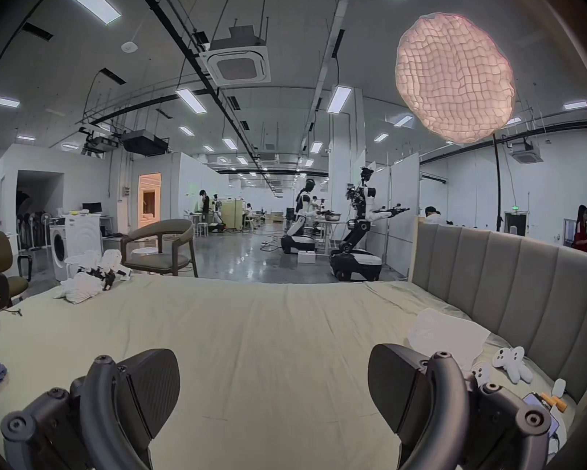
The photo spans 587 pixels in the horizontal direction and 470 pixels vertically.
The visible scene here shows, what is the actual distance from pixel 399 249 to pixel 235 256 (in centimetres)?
294.9

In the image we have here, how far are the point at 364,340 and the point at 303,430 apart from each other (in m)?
0.349

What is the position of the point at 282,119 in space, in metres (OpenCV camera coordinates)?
(-0.362, -4.367, 7.052)

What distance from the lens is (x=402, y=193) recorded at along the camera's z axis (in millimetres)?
2855

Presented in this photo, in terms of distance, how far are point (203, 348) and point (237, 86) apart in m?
7.259

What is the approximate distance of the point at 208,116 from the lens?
6.113 m

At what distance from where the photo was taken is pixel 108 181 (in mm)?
5287

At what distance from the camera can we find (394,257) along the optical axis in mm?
3076

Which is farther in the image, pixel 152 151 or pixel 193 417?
pixel 152 151

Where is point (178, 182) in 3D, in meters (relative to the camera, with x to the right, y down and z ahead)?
(-3.953, -1.907, 6.302)

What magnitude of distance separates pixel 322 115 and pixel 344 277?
5890 millimetres

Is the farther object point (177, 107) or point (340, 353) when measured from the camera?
point (177, 107)

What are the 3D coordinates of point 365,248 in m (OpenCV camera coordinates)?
(1.591, 0.269, 4.380)

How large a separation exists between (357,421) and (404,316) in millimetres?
512

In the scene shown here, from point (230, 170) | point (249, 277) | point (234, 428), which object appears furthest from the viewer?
point (230, 170)

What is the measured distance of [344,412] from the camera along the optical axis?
0.934 feet

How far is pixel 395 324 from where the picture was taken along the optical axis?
61.8 cm

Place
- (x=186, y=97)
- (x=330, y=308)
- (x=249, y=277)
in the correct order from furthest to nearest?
1. (x=186, y=97)
2. (x=249, y=277)
3. (x=330, y=308)

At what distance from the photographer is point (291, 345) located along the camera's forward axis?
509mm

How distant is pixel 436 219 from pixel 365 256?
1426 millimetres

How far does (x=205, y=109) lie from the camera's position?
4.209 m

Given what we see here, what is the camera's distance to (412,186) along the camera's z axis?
2.536m

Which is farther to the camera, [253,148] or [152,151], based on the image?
[253,148]
